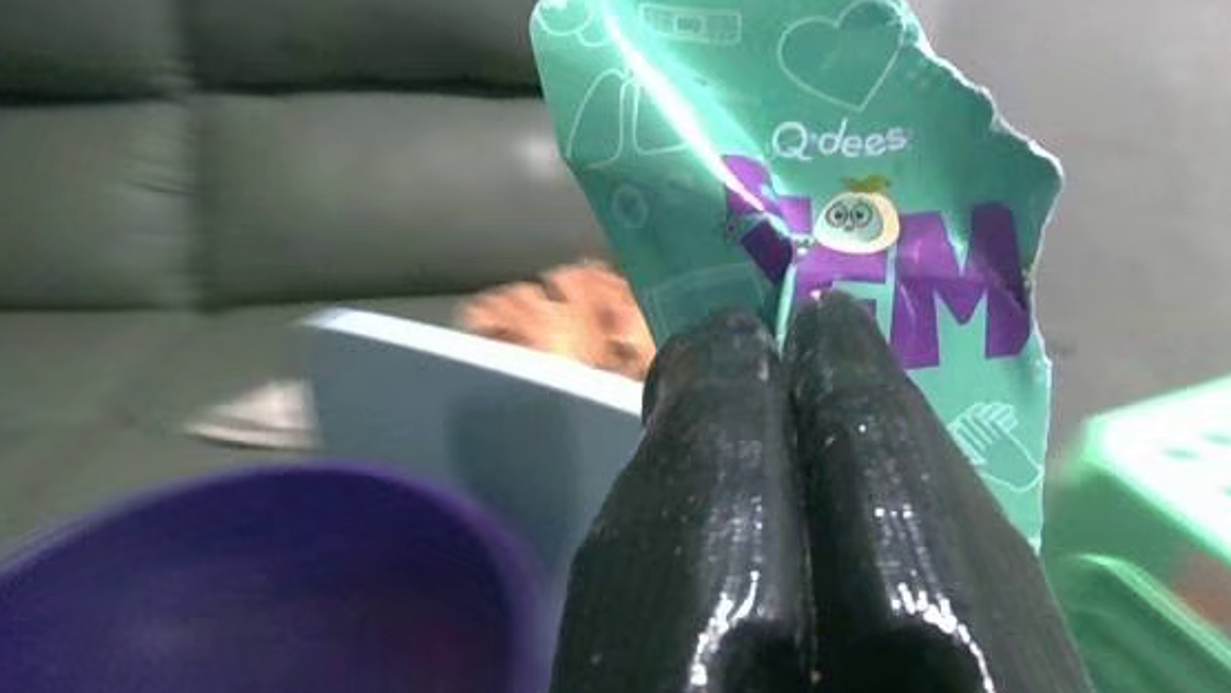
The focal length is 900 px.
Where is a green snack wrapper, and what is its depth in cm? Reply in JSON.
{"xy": [771, 142], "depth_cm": 12.9}
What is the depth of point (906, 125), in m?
0.129
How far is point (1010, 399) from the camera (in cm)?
12.8
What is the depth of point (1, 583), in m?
0.406
